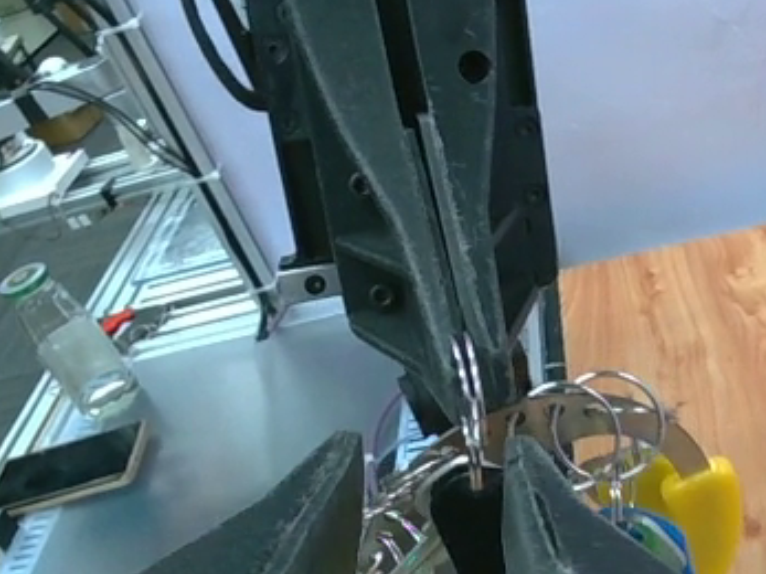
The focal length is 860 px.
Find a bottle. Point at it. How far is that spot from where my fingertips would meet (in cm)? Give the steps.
Where the fingertips would meet: pixel (430, 457), depth: about 14.9 cm
Bottle: pixel (80, 354), depth: about 86.8 cm
Forward = object depth - fingertip depth = 86.8 - 14.9 = 71.9 cm
Right of the fingertips: about -38.6 cm
Down from the fingertips: about -0.9 cm
Total distance = sqrt(forward^2 + right^2 + down^2) = sqrt(71.9^2 + (-38.6)^2 + (-0.9)^2) = 81.6 cm
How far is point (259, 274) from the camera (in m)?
0.926
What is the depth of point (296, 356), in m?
0.883
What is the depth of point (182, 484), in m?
0.782
